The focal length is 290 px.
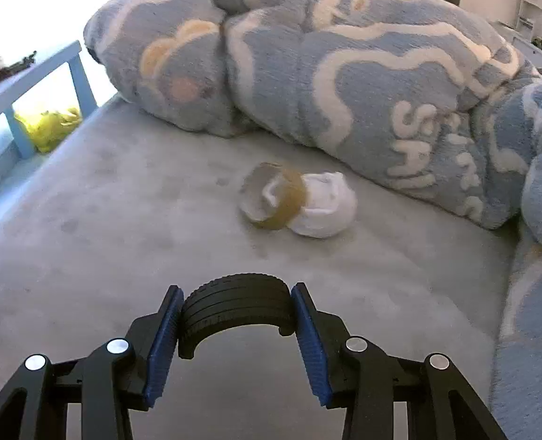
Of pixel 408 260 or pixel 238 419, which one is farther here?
pixel 408 260

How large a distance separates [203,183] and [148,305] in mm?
115

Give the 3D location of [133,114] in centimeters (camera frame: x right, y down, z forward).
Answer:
(-15.6, -12.3, 28.9)

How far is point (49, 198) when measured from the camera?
0.196m

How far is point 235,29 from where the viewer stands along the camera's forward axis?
0.219 metres

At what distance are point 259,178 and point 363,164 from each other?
96 millimetres

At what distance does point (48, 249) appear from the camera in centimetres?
16.1

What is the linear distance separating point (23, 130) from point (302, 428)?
4.382 feet

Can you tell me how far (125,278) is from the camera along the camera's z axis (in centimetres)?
16.0

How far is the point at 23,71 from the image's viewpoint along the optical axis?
438mm

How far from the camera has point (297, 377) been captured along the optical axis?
137 mm

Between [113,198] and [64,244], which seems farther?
[113,198]

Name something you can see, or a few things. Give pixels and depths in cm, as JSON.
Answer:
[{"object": "balled white sock", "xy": [325, 204], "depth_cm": 18.8}]

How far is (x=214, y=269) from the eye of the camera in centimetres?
17.7

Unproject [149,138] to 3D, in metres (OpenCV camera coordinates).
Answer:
(-0.120, -0.082, 0.261)

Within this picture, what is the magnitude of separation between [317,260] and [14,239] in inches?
9.31

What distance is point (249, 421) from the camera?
0.118 metres

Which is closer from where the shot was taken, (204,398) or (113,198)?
(204,398)
